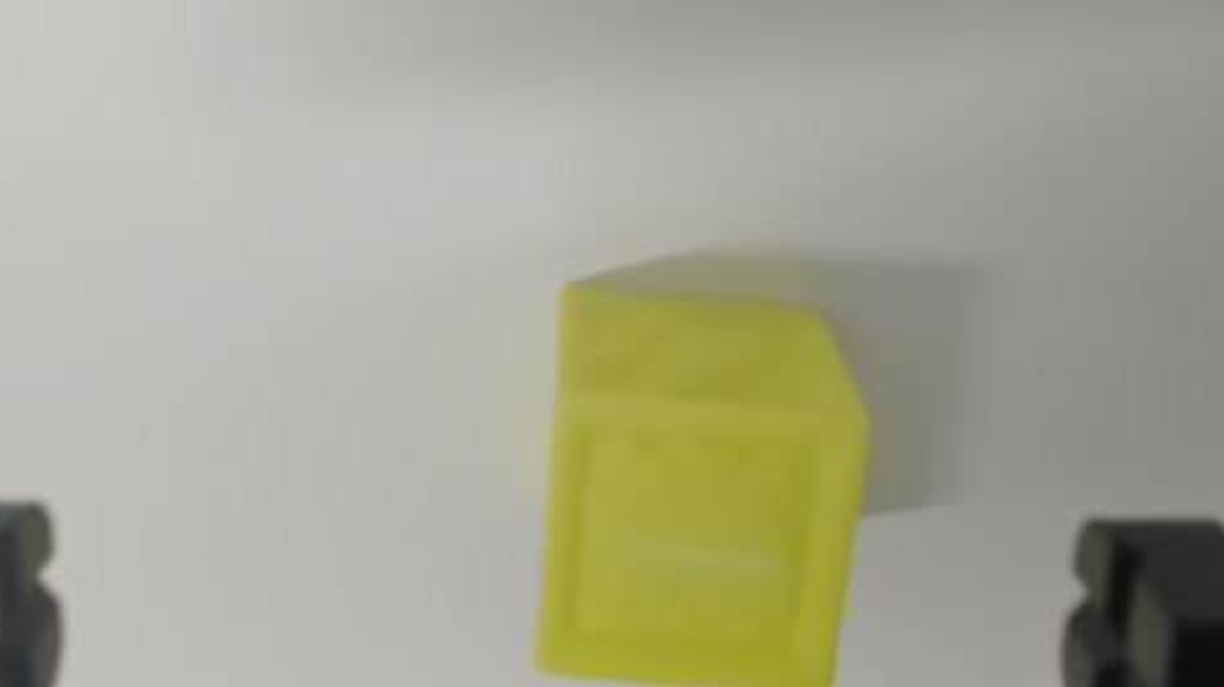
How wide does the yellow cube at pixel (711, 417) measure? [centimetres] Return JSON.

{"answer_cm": 5.4}

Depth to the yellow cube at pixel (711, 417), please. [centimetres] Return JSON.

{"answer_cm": 22.1}

